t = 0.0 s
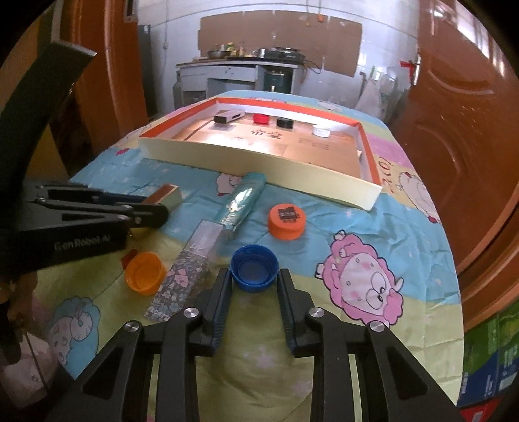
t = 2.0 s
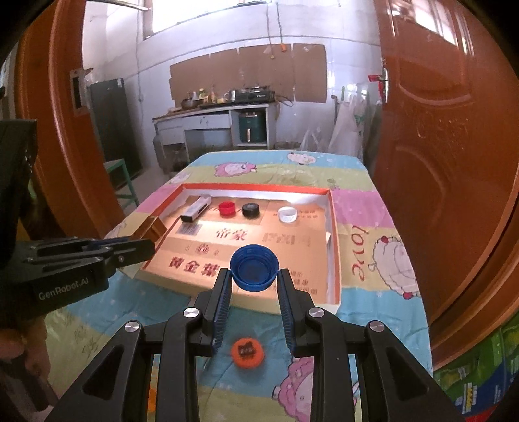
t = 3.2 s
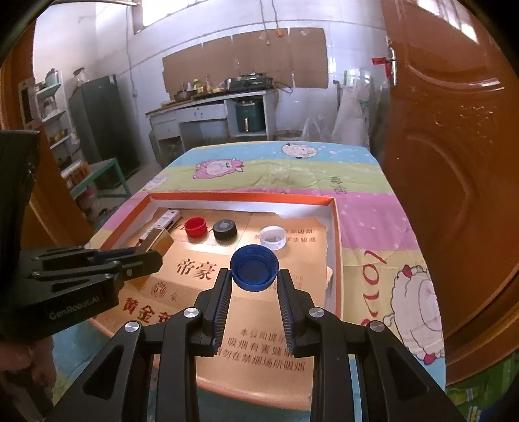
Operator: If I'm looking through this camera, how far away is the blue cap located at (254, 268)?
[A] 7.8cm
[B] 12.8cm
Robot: B
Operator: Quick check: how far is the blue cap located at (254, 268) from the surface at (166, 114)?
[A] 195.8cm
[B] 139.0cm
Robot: A
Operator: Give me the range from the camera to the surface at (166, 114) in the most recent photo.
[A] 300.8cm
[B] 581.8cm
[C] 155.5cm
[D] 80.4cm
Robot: C
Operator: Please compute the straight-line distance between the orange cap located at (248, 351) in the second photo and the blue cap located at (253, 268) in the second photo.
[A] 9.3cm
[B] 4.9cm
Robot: A
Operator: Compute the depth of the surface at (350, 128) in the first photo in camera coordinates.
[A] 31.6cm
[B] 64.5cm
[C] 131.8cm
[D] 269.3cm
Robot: A
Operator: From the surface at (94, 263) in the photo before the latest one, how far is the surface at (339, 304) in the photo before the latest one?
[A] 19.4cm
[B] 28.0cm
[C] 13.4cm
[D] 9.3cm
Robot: A
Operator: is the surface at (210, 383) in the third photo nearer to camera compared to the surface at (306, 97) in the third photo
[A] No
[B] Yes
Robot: B
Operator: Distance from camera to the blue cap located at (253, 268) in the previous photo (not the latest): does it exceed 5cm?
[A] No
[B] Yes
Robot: B
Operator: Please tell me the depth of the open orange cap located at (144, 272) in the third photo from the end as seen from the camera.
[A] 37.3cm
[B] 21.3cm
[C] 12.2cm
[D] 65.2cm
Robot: C
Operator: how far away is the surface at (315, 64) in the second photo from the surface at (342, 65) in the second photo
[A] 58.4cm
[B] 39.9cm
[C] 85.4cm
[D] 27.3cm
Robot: D
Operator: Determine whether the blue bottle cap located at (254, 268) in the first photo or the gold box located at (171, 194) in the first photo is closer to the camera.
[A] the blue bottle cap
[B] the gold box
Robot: A
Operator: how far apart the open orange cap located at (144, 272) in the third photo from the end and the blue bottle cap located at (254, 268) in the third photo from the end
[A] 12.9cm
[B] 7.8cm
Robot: B
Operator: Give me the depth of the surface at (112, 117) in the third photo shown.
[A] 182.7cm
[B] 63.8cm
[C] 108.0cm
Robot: A
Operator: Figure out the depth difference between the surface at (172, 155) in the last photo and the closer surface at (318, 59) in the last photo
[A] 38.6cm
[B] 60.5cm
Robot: B
